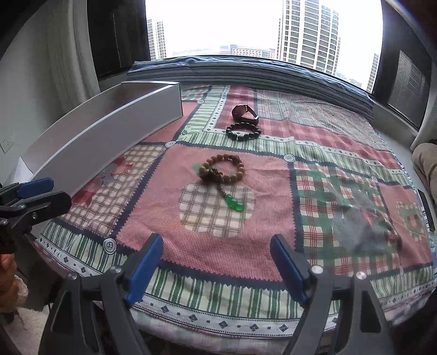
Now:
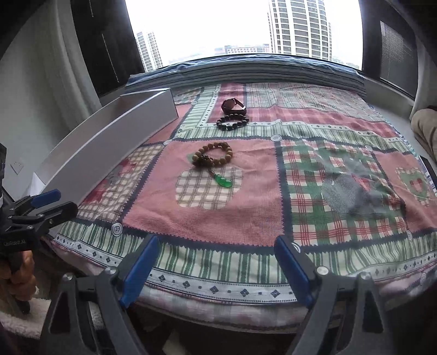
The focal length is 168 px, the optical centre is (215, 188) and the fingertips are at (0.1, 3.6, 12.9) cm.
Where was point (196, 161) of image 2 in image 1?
[204, 174]
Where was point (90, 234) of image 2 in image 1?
[78, 246]
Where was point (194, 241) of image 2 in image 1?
[201, 271]
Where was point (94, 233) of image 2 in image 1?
[83, 245]
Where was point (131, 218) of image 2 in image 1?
[127, 235]
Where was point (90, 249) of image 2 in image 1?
[78, 264]
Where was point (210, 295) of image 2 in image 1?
[219, 329]
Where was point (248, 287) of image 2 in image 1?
[258, 322]
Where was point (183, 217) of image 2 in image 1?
[189, 243]
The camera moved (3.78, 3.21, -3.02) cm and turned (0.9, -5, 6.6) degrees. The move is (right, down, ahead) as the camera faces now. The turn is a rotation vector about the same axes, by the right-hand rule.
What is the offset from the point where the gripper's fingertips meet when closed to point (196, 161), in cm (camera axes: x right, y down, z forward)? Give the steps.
In image 1: (204, 174)
Lens distortion: small
Without the rotation = (204, 174) rotated by (-0.9, 5, -6.6) degrees = (217, 177)
Shift in x = 217 − 196 = 21 px
Pixels from centre = 217 − 215 = 2 px
Depth = (focal length × move right − pixels from centre × move ahead) ÷ shift = (168 × 3.78 − 2 × (-3.02)) ÷ 21 = (635.04 − (-6.04)) ÷ 21 = 641.08 ÷ 21 = 30.5 cm
Right of the camera ≈ -3.6 cm
Down from the camera ≈ -5.0 cm
Offset = (right, down, depth) − fingertips = (-3.6, -5.0, 30.5) − (0.1, 3.6, 12.9) = (-3.7, -8.6, 17.6) cm
Would the fingertips close on that exact spot? no
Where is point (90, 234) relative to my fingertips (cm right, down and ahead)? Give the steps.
In image 1: (78, 246)
Lens distortion: too large to triangulate
Depth by eye ≈ 22.2 cm
Right of the camera ≈ -21.7 cm
Down from the camera ≈ 8.0 cm
Offset = (right, down, depth) − fingertips = (-21.7, 8.0, 22.2) − (0.1, 3.6, 12.9) = (-21.8, 4.4, 9.3) cm
Would the fingertips close on that exact spot? no
